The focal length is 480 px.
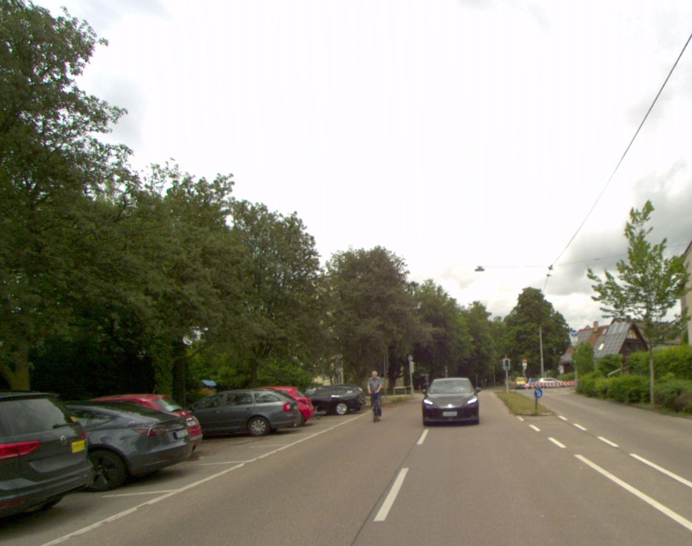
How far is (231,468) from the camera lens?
9.86 meters

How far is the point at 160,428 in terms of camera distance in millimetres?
8498

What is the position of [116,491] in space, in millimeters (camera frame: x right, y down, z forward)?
(-3493, 3424, 7835)

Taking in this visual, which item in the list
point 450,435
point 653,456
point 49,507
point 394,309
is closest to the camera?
point 49,507

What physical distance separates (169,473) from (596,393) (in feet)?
82.5

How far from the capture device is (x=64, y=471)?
646 cm

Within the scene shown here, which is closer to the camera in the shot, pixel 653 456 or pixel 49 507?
pixel 49 507

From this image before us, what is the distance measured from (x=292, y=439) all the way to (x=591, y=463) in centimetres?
917

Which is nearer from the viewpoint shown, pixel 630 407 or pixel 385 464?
pixel 385 464

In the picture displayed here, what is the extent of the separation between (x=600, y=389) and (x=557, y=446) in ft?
57.7

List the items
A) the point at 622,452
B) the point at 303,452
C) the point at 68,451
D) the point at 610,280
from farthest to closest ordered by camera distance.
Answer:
the point at 610,280, the point at 303,452, the point at 622,452, the point at 68,451

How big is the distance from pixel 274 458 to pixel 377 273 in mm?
18891

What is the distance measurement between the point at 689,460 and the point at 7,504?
32.8 feet

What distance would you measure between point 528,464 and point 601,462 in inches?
55.6

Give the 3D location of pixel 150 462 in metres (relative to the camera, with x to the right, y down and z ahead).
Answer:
(-3.03, 3.04, 8.00)

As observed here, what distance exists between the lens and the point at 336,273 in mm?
29764

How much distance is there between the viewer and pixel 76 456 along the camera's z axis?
21.9 ft

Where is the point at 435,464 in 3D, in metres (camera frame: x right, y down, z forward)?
(1.65, 3.54, 8.32)

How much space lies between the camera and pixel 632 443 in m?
9.32

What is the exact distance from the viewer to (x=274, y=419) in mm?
14786

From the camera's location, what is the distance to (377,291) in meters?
31.4

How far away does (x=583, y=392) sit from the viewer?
96.0 feet

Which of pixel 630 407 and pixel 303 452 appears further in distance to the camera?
pixel 630 407
